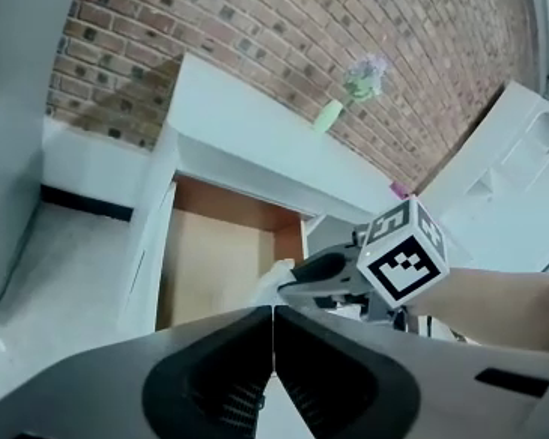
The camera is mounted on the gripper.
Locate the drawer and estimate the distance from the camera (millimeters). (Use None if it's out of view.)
205,266, 446mm
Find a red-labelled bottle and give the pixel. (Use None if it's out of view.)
None
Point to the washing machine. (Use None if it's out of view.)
None
